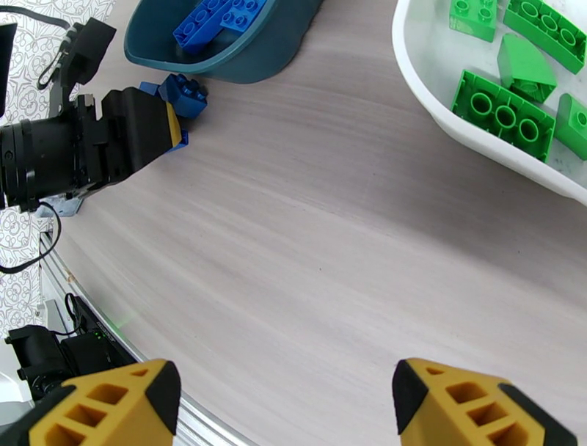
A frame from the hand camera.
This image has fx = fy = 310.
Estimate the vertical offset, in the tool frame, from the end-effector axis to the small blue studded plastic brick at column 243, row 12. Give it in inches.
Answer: Up 5.7 in.
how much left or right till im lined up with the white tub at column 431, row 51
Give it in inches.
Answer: Right 3.5 in.
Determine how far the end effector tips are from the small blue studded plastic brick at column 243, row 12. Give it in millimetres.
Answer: About 245 mm.
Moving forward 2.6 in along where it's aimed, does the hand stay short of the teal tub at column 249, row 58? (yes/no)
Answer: Yes.
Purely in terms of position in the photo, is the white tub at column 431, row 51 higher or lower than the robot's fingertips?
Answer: Higher.
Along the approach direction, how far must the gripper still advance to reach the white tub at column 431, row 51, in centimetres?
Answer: About 13.6 cm.
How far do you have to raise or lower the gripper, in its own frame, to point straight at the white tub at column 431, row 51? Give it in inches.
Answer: Up 4.4 in.
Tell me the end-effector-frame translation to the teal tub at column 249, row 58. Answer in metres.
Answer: Left 0.028 m, up 0.099 m and forward 0.137 m.
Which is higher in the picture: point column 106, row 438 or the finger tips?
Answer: The finger tips.
